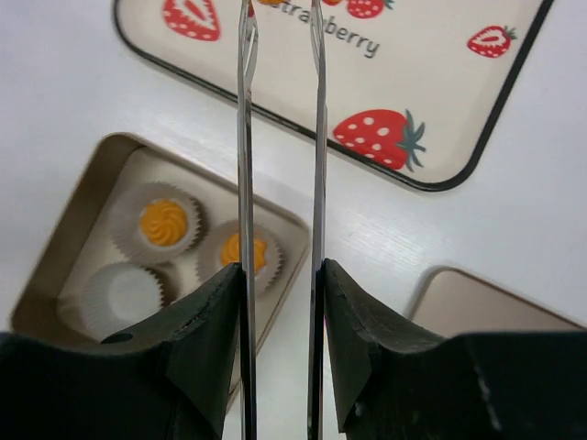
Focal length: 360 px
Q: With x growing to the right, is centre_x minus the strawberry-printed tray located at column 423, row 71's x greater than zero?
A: no
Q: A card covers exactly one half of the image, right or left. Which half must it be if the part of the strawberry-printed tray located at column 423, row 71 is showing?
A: left
